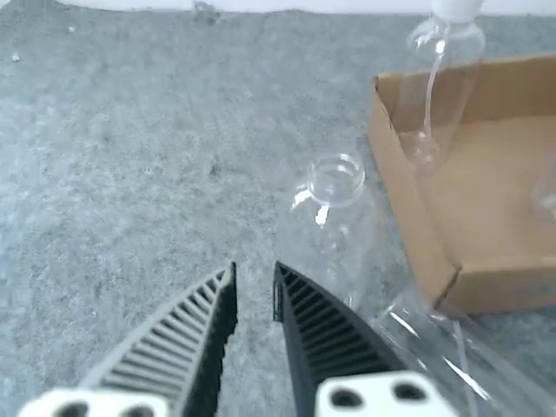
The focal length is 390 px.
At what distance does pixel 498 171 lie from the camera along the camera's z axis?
32.5cm

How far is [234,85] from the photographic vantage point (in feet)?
1.32

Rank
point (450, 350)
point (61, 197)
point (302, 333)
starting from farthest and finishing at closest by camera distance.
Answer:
1. point (61, 197)
2. point (450, 350)
3. point (302, 333)

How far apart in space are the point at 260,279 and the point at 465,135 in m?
0.23

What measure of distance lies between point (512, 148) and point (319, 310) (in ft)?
1.01

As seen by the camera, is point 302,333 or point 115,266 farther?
point 115,266

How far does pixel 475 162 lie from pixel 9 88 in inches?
19.07

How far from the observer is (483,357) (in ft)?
0.78

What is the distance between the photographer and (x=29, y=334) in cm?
26.2

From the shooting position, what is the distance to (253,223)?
29.8cm

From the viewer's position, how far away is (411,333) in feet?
0.82

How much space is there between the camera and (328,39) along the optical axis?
43.9 centimetres

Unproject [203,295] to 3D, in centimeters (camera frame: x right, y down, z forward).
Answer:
(-2.1, 2.5, 11.3)

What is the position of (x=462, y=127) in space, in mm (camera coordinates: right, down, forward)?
(169, -76, 357)

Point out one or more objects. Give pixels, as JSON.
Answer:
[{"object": "open-necked bottle", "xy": [335, 203]}]

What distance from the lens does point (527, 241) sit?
0.943 ft

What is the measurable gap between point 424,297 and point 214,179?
18.4cm
